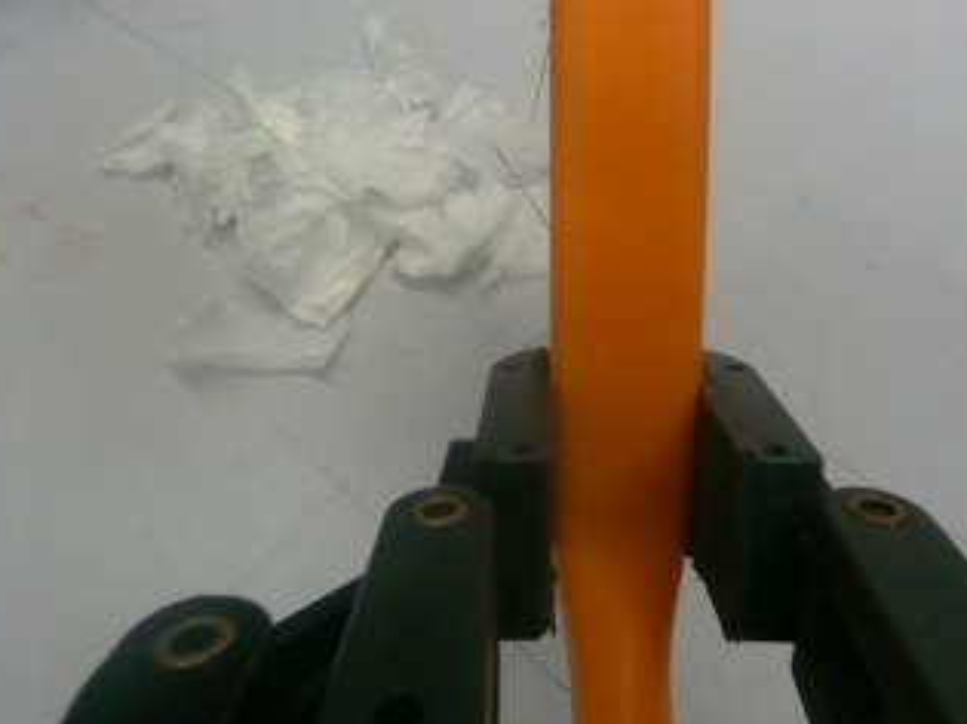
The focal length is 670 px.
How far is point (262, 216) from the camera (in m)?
0.246
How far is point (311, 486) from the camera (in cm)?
19.0
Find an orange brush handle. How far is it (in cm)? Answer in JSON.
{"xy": [627, 84], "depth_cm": 8.5}
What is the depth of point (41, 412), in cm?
20.8
